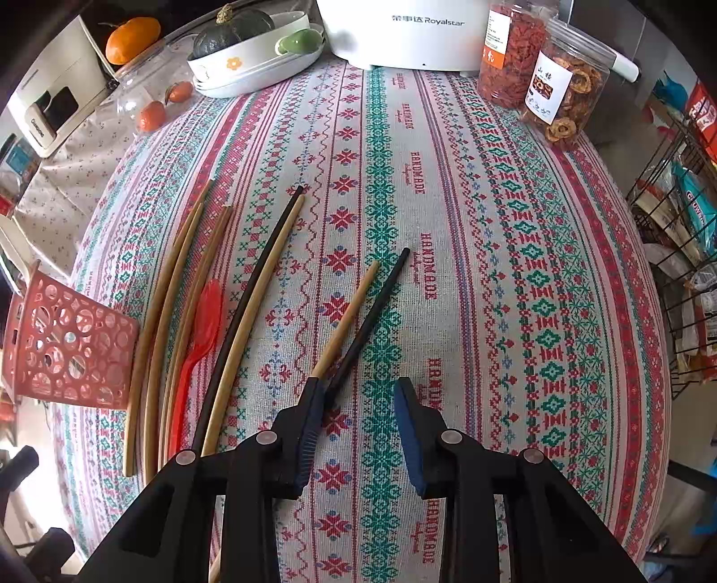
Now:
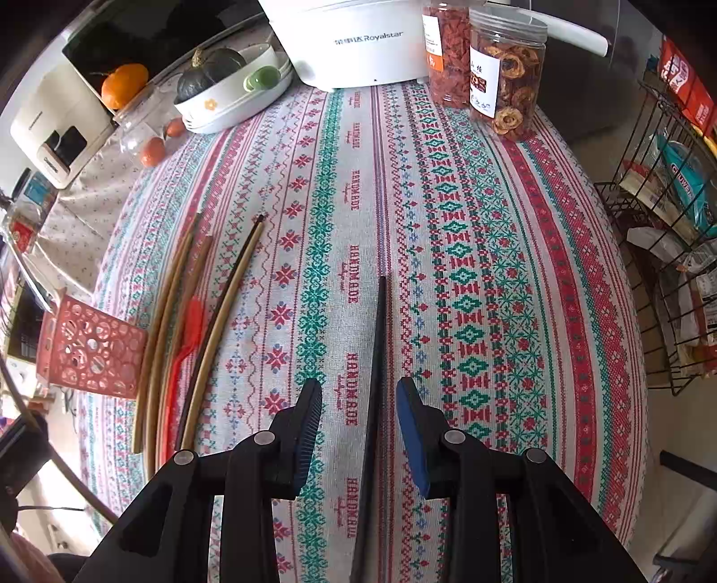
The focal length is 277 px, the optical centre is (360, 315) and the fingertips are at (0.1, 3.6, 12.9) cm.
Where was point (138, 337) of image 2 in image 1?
[129, 330]
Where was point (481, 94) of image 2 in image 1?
[544, 100]
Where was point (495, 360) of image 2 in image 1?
[569, 365]
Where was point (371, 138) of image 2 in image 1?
[425, 121]
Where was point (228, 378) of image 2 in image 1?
[263, 388]
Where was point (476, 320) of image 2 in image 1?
[552, 325]
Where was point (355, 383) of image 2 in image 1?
[439, 393]
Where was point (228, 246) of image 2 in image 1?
[255, 220]
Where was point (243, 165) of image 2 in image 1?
[269, 131]
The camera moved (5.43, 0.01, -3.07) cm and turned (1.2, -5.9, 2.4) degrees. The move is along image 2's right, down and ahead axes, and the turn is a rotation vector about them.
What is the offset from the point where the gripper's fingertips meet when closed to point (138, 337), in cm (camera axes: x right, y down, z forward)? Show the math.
Same point in image 1: (129, 330)
Lens distortion: too large to triangulate
Depth by eye: about 19.1 cm
Right of the camera: about -20.2 cm
Down from the camera: about 2.0 cm
From the fingertips = (right, down, depth) - fingertips = (-20.2, 2.0, 19.1) - (0.1, 3.6, 12.9) = (-20.3, -1.6, 6.2) cm
Between the fingers? no
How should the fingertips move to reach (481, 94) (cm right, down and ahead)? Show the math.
Same point in image 1: (544, 100)
Lens distortion: too large to triangulate
Depth by eye: about 14.7 cm
Right of the camera: about 9.4 cm
Down from the camera: about -17.1 cm
From the fingertips = (right, down, depth) - fingertips = (9.4, -17.1, 14.7) - (0.1, 3.6, 12.9) = (9.3, -20.7, 1.8) cm
Between the fingers? no
